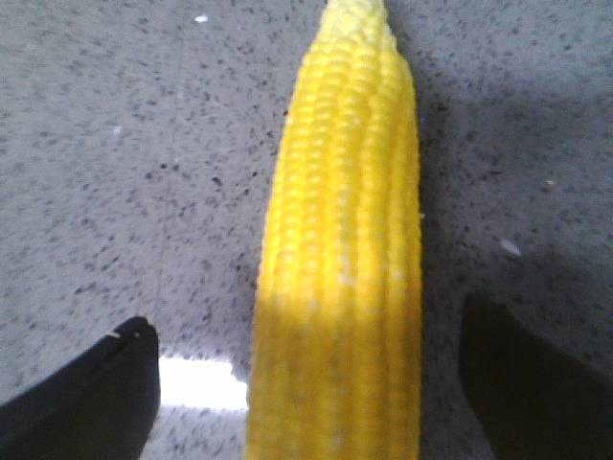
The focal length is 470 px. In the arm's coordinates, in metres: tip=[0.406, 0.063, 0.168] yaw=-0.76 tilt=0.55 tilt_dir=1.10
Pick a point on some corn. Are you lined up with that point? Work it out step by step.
Corn: at (335, 390)
Where the gripper would land: (315, 348)
Gap right in the image ≈ 0.005 m
Gap up in the image ≈ -0.009 m
Image right, in the arm's axes = (cos(yaw), sin(yaw)) = (cos(-0.76), sin(-0.76)) = (0.725, -0.689)
Image up, in the arm's axes = (-sin(yaw), cos(yaw)) = (0.689, 0.725)
Move = gap right * image right + gap up * image up = 0.005 * (0.725, -0.689) + (-0.009) * (0.689, 0.725) = (-0.003, -0.010) m
Goal = tip + move = (0.406, 0.063) + (-0.003, -0.010) = (0.403, 0.053) m
Length of the move = sqrt((-0.003)^2 + (-0.010)^2) = 0.010 m
Lined up (within 0.02 m)? 0.010 < 0.02, so yes
